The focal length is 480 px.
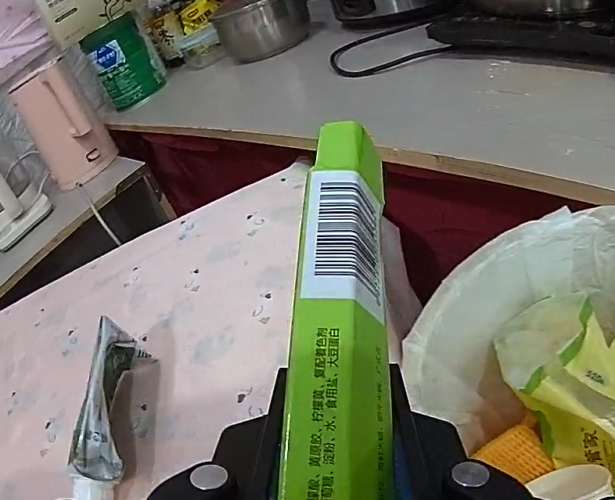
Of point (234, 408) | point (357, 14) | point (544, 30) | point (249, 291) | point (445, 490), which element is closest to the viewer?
point (445, 490)

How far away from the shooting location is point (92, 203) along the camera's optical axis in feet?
2.580

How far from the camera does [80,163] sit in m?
0.861

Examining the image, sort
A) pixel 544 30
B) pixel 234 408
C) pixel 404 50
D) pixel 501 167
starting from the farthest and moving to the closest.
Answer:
pixel 404 50 → pixel 544 30 → pixel 501 167 → pixel 234 408

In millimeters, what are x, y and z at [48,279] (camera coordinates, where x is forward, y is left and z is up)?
(751, 447, -48)

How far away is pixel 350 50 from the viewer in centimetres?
69.7

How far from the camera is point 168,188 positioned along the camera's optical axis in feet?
3.406

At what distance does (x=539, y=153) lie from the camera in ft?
1.145

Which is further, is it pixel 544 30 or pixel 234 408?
pixel 544 30

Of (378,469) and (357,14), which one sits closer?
(378,469)

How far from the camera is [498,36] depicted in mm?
486

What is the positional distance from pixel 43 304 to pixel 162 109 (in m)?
0.449

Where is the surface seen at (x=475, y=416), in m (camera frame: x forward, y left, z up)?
(0.327, -0.123, -0.123)

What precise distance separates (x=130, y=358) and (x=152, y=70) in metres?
0.755

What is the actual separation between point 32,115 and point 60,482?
72.7cm

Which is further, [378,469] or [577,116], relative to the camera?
[577,116]

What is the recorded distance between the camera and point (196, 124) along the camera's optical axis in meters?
0.677

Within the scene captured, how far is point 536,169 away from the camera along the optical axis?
1.098 ft

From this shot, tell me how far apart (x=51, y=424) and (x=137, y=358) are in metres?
0.104

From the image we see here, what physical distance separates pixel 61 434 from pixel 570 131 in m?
0.498

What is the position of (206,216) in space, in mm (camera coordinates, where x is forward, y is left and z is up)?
(517, 109, 36)

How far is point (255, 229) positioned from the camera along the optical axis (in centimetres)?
45.8

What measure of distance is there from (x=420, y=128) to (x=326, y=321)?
1.239ft
